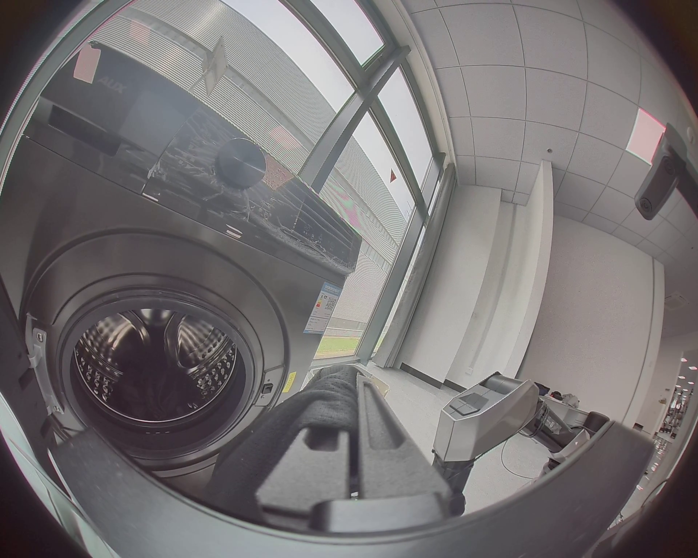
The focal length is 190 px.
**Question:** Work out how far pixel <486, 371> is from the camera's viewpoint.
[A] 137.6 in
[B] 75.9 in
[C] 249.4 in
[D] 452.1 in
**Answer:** B

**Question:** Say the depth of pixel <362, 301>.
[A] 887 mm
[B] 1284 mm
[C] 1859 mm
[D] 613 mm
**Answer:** C

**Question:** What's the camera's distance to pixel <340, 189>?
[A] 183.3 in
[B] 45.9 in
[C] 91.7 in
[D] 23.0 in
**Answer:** B

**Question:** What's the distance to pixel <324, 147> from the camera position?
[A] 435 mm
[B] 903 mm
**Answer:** B

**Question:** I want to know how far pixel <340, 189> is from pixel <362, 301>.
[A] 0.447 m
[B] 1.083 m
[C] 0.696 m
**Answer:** B

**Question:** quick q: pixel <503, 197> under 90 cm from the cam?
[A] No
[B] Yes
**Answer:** A

